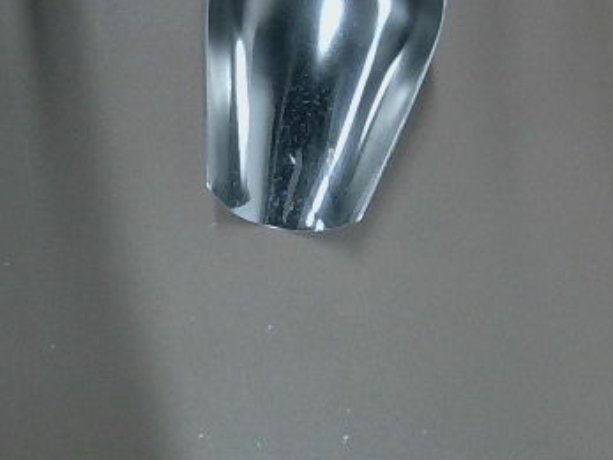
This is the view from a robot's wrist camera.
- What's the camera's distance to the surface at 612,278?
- about 15.2 in
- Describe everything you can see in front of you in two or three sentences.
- A shiny, curved metal scoop comes in from the top edge of the view, with bright reflections and small marks on it. Below it is a plain grey surface with a few tiny pale specks and some soft shadows. Nothing else is clearly visible.
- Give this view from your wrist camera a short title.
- Shiny metal scoop over bare surface
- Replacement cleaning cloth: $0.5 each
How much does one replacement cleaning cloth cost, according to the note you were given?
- $0.5
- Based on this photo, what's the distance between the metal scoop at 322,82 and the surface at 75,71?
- about 4.4 in
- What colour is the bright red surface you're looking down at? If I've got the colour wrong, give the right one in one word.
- Grey
